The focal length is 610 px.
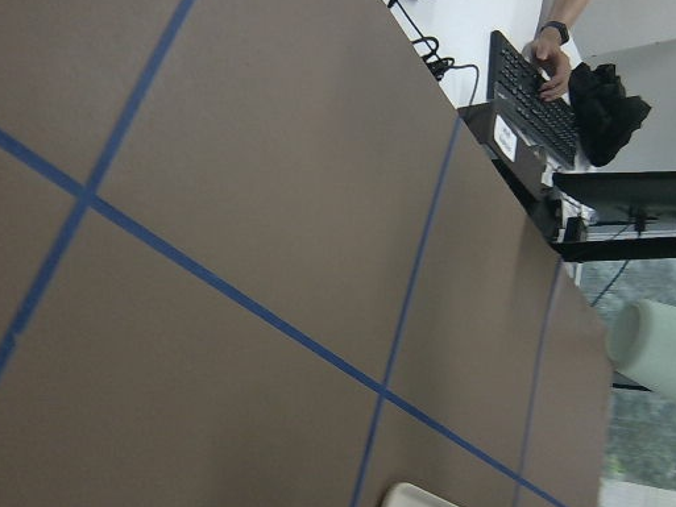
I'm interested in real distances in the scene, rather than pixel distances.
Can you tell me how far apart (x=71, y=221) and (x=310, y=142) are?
10.08 inches

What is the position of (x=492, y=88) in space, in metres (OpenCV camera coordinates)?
(0.282, -0.301, 1.114)

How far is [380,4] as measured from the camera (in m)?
0.698

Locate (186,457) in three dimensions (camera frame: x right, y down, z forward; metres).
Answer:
(-0.120, 0.162, 0.488)

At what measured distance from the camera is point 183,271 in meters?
0.489

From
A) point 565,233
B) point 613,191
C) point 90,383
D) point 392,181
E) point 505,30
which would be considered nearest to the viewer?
point 90,383

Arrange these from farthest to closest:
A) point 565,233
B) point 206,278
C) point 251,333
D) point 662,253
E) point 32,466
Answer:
point 565,233 > point 662,253 > point 251,333 > point 206,278 > point 32,466

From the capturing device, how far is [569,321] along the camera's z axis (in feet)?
3.728

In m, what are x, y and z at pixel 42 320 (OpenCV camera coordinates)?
(-0.195, 0.044, 0.406)

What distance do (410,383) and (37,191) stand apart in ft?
1.565

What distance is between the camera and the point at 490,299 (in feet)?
2.943

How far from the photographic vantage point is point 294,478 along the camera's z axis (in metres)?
0.580

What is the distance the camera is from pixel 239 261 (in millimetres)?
533

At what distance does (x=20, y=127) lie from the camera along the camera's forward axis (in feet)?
1.301

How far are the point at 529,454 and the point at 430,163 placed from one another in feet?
1.696

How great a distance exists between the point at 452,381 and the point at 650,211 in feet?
1.911

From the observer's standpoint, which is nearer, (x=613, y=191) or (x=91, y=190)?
(x=91, y=190)

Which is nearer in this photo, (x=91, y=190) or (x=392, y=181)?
(x=91, y=190)

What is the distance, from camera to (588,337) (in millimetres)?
1209

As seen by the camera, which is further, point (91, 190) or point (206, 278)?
point (206, 278)

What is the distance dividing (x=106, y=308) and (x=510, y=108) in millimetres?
936

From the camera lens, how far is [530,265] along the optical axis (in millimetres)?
1008

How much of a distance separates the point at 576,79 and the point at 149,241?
1.294 metres
